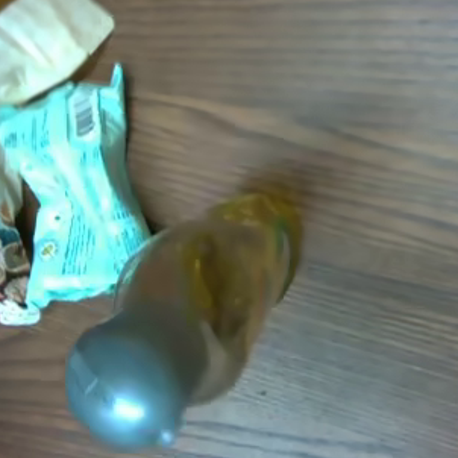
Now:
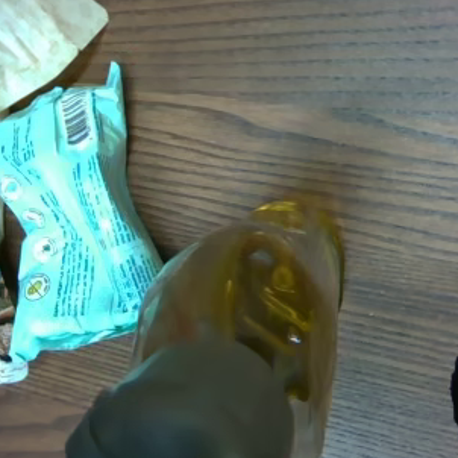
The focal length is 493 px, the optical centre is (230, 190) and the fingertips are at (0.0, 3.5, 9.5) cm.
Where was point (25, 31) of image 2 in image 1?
[42, 37]
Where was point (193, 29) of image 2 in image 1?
[185, 40]
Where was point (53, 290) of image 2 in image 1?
[62, 253]
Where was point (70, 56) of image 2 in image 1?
[80, 59]
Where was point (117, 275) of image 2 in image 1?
[113, 244]
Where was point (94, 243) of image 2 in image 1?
[96, 217]
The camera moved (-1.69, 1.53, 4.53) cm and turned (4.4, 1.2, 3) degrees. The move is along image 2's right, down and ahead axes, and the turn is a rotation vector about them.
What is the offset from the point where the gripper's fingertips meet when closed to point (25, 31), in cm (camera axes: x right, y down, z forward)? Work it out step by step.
Match in image 1: (42, 37)
Lens distortion: small
With the camera's turn undone = (42, 37) rotated by (-4.4, -1.2, -3) degrees = (27, 87)
Shift in y = 87 - 31 = 56 px
Pixels from centre = 87 - 190 = -103 px
Depth = (focal length * move down - pixels from centre * move ahead) / shift = (493 * 1.53 - (-103) * 4.53) / 56 = (754.29 - (-466.59)) / 56 = 1220.88 / 56 = 21.8 cm
Right of the camera ≈ -9.2 cm
Down from the camera ≈ -7.1 cm
From the fingertips = (right, down, depth) - fingertips = (-9.2, -7.1, 21.8) - (0.0, 3.5, 9.5) = (-9.2, -10.6, 12.3) cm
If I closed now, would that point be between the fingertips? no
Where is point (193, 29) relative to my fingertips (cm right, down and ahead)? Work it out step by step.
Match in image 1: (185, 40)
Lens distortion: small
With the camera's turn undone = (185, 40) rotated by (-4.4, -1.2, -3) degrees = (169, 83)
Shift in y = 83 - 29 = 54 px
Pixels from centre = 83 - 190 = -107 px
Depth = (focal length * move down - pixels from centre * move ahead) / shift = (493 * 1.53 - (-107) * 4.53) / 54 = (754.29 - (-484.71)) / 54 = 1239 / 54 = 22.9 cm
Right of the camera = (x - centre x) * depth / focal length = (193 - 230) * 22.9 / 493 = -1.7 cm
Down from the camera = (y - centre y) * depth / focal length = (29 - 190) * 22.9 / 493 = -7.5 cm
From the fingertips = (right, down, depth) - fingertips = (-1.7, -7.5, 22.9) - (0.0, 3.5, 9.5) = (-1.7, -11.0, 13.4) cm
If I closed now, would that point be between the fingertips? no
